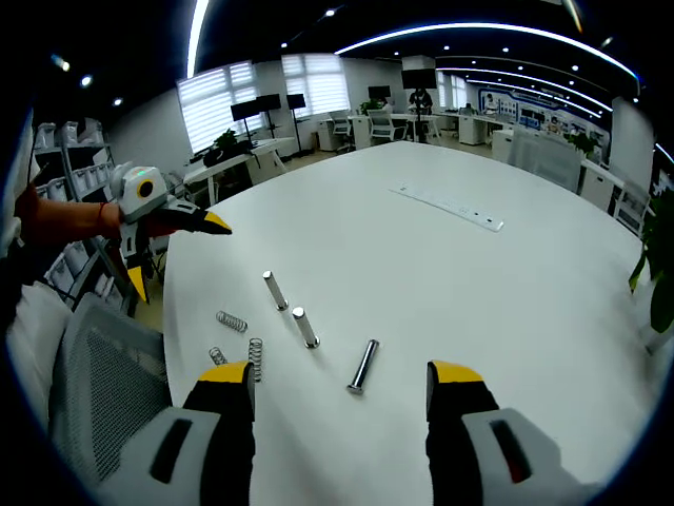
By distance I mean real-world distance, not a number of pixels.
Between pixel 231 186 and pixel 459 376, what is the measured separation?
3718 millimetres

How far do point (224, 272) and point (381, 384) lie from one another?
1.080ft

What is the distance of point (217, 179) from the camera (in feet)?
9.88

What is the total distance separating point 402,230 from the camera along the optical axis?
0.39m

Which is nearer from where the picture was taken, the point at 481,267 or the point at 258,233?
the point at 481,267

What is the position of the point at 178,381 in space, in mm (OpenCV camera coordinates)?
(-217, 160, 204)

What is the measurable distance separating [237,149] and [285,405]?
233.3 centimetres

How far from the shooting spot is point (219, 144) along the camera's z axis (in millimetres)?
2372

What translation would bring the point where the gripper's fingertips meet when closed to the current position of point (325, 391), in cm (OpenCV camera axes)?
(-1.9, 6.8, 6.9)

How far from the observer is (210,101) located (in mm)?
2915

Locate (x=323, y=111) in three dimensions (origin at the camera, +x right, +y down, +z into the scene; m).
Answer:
(-0.410, -3.511, 4.342)

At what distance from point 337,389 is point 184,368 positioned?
0.695 ft

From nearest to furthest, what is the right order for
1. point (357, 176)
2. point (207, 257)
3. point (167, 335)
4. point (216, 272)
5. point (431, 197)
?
1. point (167, 335)
2. point (216, 272)
3. point (207, 257)
4. point (431, 197)
5. point (357, 176)

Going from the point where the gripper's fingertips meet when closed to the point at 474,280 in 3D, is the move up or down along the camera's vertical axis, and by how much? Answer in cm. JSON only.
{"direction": "up", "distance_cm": 3.4}

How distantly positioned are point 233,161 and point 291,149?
3043 mm

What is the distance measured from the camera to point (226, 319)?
0.28 meters

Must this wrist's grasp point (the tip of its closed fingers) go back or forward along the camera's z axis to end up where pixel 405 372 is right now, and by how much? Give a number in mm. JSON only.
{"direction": "forward", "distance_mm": 72}

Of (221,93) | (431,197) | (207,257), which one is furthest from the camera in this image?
(221,93)

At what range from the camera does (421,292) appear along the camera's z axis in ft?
0.90

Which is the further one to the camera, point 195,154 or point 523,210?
point 195,154

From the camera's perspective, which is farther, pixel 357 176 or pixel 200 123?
pixel 200 123

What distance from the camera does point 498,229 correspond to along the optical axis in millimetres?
354

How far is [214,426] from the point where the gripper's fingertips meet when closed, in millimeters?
89

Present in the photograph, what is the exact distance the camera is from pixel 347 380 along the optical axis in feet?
0.66

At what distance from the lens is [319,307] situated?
284 mm

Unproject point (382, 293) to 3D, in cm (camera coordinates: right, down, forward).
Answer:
(5.4, 4.3, 28.6)

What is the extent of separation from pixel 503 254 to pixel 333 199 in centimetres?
40.4
